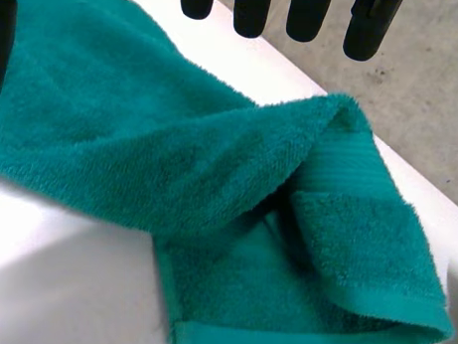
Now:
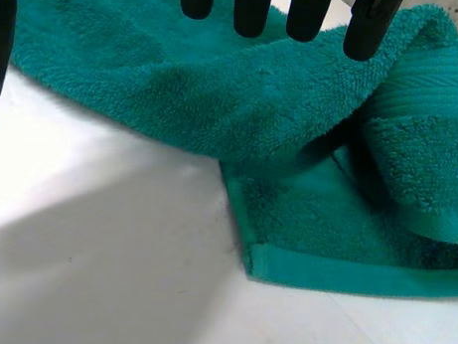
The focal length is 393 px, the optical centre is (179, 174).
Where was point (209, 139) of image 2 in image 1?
[139, 215]
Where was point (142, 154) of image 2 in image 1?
[72, 231]
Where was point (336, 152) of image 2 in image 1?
[267, 216]
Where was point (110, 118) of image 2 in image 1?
[42, 195]
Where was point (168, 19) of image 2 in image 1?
[110, 84]
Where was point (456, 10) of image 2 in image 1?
[382, 72]
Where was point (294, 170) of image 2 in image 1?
[225, 238]
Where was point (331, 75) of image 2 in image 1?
[256, 154]
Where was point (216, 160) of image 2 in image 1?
[148, 234]
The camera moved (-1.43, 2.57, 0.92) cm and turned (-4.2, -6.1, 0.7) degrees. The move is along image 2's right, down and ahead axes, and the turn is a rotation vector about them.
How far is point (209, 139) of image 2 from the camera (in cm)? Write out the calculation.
Same point in image 1: (139, 215)
Lens distortion: small
With the camera's turn undone = (139, 215) rotated by (4.2, 6.1, -0.7) degrees = (181, 186)
Shift in y = 186 - 139 = 47 px
Pixels from centre = 186 - 174 = 12 px
Depth = (focal length · move down - pixels from centre · move ahead) / shift = (393 · 2.57 - 12 · 0.92) / 47 = (1010.01 - 11.04) / 47 = 998.97 / 47 = 21.3 cm
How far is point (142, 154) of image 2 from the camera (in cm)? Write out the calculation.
Same point in image 1: (72, 231)
Lens distortion: small
With the camera's turn undone = (72, 231) rotated by (4.2, 6.1, -0.7) degrees = (117, 202)
Shift in y = 202 - 154 = 48 px
Pixels from centre = 202 - 174 = 28 px
Depth = (focal length · move down - pixels from centre · move ahead) / shift = (393 · 2.57 - 28 · 0.92) / 48 = (1010.01 - 25.76) / 48 = 984.25 / 48 = 20.5 cm
